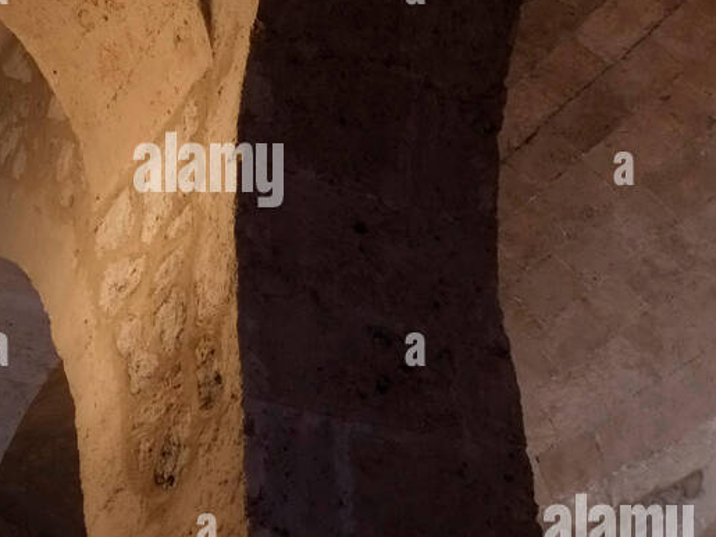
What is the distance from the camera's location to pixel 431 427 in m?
2.28

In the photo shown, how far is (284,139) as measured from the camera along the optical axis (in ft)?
7.92

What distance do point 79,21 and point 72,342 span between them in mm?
871

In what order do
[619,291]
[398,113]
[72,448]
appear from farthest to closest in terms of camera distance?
[72,448], [619,291], [398,113]

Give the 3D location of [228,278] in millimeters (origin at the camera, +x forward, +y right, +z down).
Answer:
(2290, -243, 19)

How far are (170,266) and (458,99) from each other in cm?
71

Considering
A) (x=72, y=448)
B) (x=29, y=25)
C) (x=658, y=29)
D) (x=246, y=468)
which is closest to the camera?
(x=246, y=468)

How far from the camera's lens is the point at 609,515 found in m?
6.93

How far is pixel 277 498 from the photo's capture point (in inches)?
81.9

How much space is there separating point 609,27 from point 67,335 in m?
2.99

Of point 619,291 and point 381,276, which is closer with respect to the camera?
point 381,276

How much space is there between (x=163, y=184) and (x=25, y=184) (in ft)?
4.65

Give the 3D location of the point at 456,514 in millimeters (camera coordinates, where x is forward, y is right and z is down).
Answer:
(2203, 168, 428)

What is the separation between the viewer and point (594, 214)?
6.21 metres

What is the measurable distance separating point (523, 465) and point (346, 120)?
75cm

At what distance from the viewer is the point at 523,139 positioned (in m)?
5.94

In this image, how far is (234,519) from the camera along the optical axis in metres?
2.08

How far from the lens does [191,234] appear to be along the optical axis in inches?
101

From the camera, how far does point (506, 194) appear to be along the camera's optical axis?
6.21m

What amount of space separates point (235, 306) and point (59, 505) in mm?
8513

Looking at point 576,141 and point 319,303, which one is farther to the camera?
point 576,141

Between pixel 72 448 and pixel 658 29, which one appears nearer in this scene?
pixel 658 29

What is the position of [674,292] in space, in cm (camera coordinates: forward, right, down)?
(637, 156, 12)
